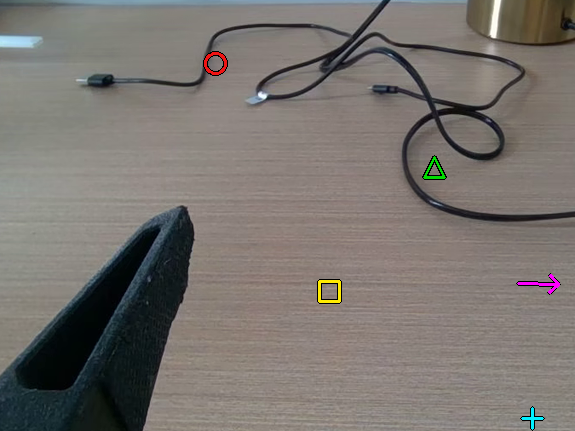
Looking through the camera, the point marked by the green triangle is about 360 millimeters away.
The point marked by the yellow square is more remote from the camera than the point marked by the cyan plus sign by 70 millimeters.
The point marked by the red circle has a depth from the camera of 515 millimeters.
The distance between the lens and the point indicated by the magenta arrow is 270 millimeters.
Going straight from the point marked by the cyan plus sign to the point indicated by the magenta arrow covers 84 millimeters.
